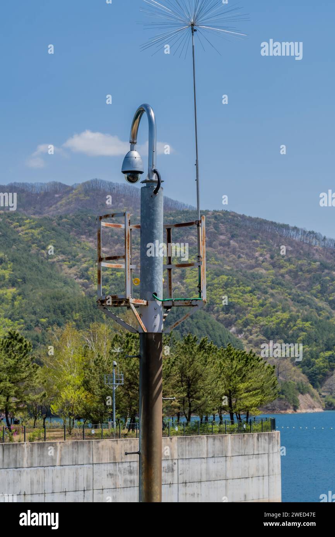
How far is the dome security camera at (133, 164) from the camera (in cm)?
867.2
